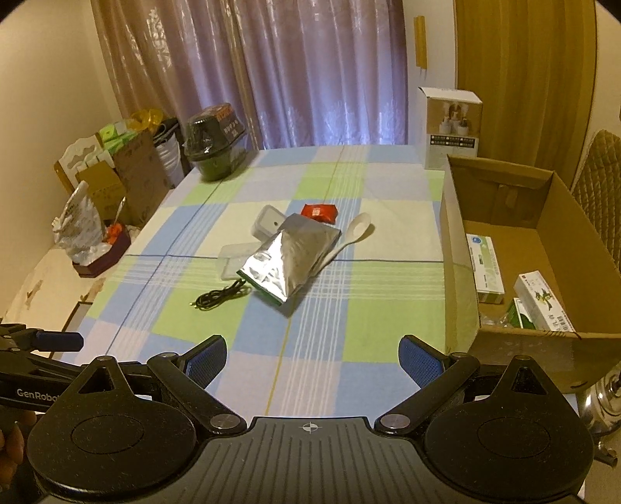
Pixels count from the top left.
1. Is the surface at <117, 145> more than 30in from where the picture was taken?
yes
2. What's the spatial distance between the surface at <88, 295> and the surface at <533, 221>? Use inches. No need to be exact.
55in
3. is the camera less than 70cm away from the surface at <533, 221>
yes
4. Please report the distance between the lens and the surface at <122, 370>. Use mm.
76mm
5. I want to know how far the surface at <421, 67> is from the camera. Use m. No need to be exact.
0.84m
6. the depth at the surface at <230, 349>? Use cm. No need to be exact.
37cm
